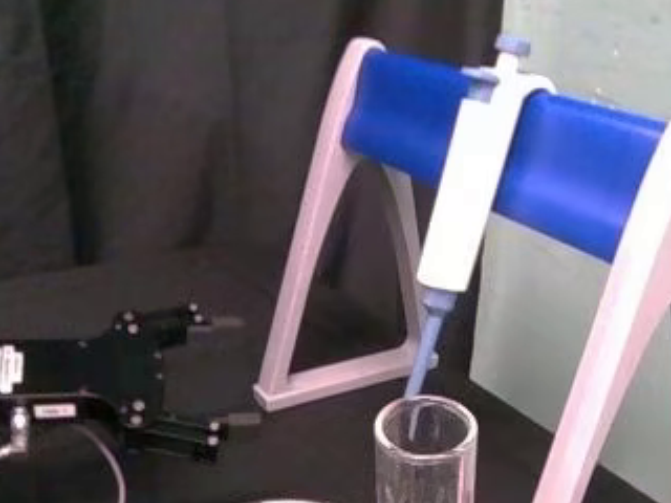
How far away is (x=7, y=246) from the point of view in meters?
0.83

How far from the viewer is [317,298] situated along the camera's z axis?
826mm

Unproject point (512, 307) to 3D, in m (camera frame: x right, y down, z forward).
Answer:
(0.230, 0.073, 1.063)

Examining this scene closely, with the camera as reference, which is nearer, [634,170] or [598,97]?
[634,170]

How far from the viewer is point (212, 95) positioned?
2.924 ft

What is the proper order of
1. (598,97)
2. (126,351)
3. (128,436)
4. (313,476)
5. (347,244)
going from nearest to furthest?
(128,436)
(126,351)
(313,476)
(598,97)
(347,244)

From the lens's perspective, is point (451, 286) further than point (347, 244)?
No

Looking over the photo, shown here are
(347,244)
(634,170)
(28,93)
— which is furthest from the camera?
(347,244)

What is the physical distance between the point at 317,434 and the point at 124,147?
41.5 centimetres

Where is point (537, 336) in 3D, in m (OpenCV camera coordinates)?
(0.256, 0.108, 1.035)

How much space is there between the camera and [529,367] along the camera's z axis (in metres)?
1.06

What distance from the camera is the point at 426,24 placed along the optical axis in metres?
0.92

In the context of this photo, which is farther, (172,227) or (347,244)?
(347,244)

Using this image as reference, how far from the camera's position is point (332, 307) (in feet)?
2.67

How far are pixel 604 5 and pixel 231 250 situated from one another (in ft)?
1.56

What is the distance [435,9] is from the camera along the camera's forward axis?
0.92 m

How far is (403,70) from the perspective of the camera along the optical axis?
1.767 ft

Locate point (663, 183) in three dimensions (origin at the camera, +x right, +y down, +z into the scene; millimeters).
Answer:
(144, -30, 362)

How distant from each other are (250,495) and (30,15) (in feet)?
1.61

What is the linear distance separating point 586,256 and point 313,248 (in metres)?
0.45

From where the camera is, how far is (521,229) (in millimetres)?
1027

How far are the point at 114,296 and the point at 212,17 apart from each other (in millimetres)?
299

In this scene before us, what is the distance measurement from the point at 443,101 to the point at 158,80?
17.42 inches
